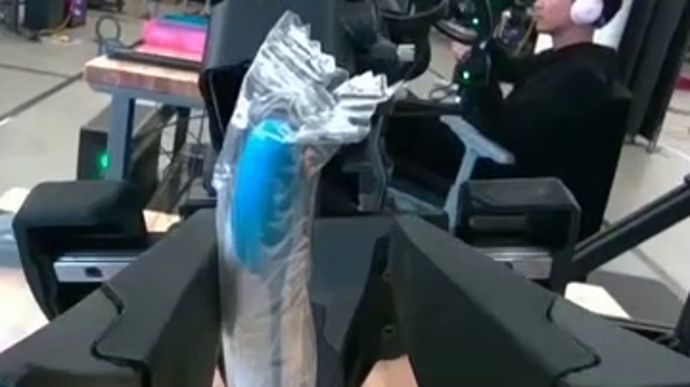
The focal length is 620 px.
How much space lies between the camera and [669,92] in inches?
204.74

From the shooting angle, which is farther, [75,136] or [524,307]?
[75,136]

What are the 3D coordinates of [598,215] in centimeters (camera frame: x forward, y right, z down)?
(200.3, 75.2, 6.1)

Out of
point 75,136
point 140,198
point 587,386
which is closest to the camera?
point 587,386

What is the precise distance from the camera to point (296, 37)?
99mm

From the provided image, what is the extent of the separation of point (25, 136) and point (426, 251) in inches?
143.14

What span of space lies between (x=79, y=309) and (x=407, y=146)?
2.036m

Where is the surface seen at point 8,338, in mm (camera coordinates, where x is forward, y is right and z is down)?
(484, -275, 120)

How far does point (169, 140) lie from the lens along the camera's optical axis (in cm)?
269.0

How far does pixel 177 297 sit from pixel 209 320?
0.71 inches

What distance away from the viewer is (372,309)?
198 mm

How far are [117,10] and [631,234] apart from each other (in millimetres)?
5448

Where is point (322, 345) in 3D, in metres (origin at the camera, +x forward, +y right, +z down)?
(0.176, -0.007, 0.042)

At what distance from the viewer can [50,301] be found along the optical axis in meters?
0.215

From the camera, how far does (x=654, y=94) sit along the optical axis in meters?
5.218

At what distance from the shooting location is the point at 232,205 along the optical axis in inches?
3.59

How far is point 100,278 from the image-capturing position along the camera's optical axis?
21.6 centimetres

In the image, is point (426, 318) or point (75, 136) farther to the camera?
point (75, 136)

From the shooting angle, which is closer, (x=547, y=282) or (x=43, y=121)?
(x=547, y=282)

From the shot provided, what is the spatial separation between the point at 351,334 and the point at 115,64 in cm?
159.4

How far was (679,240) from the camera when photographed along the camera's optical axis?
3.707 meters

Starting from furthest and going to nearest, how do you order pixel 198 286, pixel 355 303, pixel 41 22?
pixel 41 22, pixel 355 303, pixel 198 286

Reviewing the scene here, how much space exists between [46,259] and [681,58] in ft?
18.669
